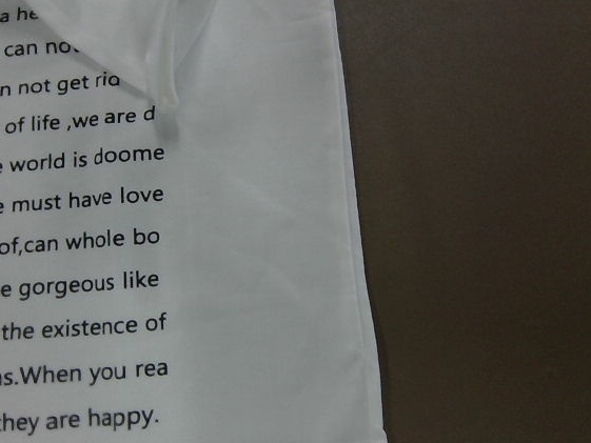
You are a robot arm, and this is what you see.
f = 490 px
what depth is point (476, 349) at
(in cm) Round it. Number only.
24
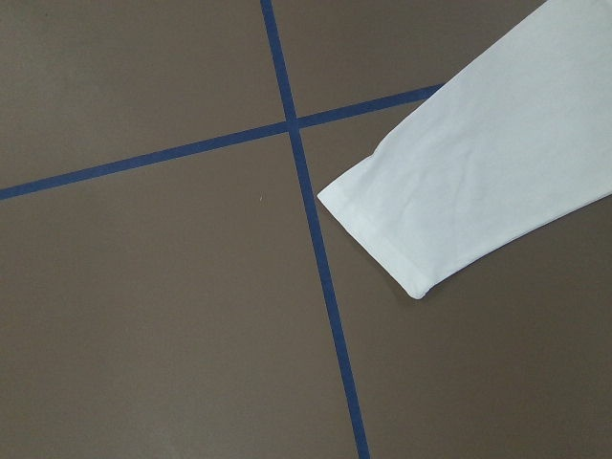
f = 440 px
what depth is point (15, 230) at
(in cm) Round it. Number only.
43
